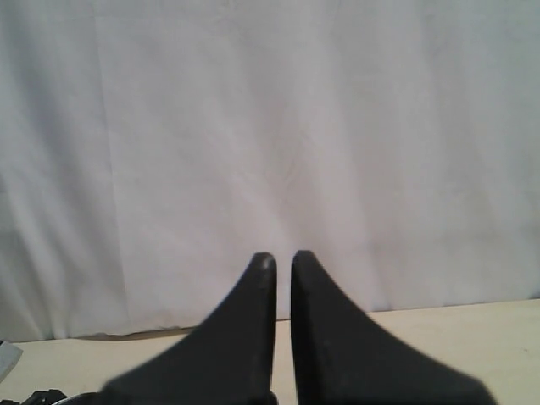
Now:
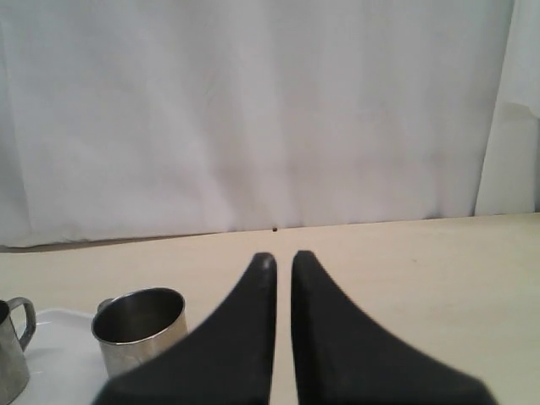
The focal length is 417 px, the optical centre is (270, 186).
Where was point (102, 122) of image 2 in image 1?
[192, 214]
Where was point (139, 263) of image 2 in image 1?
hidden
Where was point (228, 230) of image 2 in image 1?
hidden
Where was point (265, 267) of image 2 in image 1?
on the gripper
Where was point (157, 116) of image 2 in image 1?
[240, 205]
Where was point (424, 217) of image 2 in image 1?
[529, 297]
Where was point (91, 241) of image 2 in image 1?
[182, 327]
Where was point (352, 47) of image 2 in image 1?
[426, 127]
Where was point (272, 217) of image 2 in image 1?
[357, 300]
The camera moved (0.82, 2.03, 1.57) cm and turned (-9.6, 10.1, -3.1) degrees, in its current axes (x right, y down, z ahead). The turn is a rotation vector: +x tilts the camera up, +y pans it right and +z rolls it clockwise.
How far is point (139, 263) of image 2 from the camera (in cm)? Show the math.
Same point in image 1: hidden, so can't triangulate
Estimated depth: about 64.7 cm
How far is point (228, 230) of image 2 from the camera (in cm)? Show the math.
Same point in image 1: hidden, so can't triangulate
Estimated depth: about 73.6 cm
